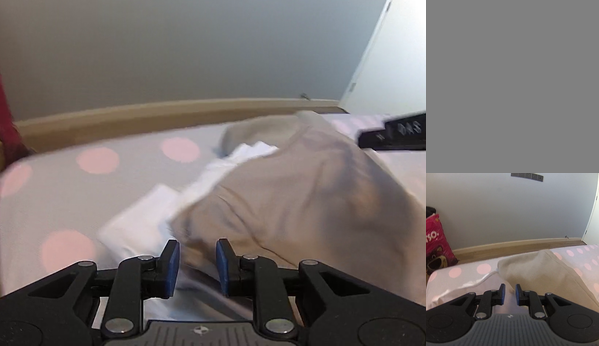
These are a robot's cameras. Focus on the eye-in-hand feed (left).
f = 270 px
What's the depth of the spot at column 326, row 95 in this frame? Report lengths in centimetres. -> It's about 237.9 cm away.
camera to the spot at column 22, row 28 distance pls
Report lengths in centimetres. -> 87.2 cm, roughly.
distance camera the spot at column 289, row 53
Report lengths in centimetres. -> About 178.1 cm.
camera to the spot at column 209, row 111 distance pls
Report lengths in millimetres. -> It's about 1848 mm away.
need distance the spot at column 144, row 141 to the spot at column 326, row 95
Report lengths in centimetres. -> Around 232.9 cm.
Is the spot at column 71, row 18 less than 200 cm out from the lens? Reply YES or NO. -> YES.
